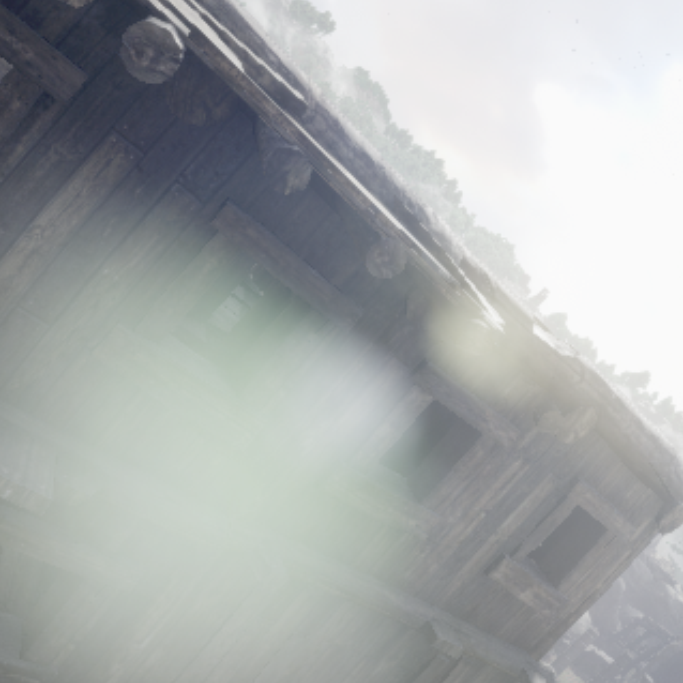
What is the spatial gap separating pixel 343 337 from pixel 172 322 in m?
1.29

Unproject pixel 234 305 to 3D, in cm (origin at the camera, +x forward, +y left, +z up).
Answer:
(1197, 174, 60)

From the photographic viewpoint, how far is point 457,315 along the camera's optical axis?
423cm

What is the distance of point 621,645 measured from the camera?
45093 millimetres

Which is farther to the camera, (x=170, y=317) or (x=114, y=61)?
(x=170, y=317)

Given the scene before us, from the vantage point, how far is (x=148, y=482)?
212 inches

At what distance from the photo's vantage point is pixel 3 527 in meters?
5.14

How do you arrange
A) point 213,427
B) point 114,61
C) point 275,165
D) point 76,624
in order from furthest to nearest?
point 76,624 → point 213,427 → point 114,61 → point 275,165

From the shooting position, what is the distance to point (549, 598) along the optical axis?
7.40 m

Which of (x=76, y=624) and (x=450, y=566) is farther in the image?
(x=450, y=566)

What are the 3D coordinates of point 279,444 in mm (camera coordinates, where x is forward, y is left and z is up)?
(5686, 478, -847)

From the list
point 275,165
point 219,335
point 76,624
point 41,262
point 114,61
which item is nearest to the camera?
point 275,165

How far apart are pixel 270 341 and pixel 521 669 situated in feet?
17.1

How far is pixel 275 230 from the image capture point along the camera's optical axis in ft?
16.4

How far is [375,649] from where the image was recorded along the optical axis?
6956 mm

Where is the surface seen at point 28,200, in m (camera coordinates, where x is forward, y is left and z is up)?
(4.48, 1.86, 0.85)

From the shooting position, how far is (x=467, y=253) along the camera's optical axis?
561cm

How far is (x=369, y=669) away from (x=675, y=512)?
387cm

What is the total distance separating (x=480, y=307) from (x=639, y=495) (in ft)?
13.6

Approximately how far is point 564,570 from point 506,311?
11.5ft

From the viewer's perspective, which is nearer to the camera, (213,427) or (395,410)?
(213,427)

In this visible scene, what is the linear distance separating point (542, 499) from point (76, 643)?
14.6 feet

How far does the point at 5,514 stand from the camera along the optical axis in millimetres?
5143
